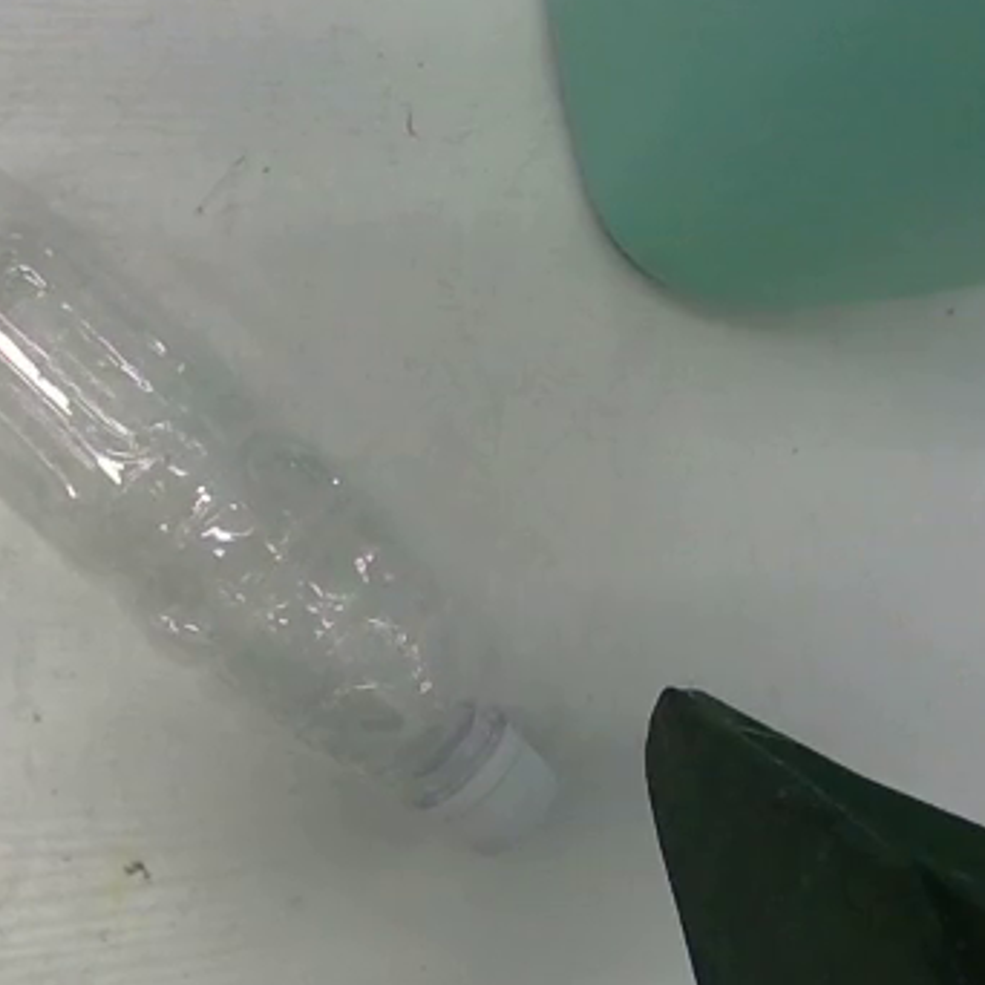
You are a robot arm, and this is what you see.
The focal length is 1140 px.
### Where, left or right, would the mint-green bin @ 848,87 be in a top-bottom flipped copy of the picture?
right

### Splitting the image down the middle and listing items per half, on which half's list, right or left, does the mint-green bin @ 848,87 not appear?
left

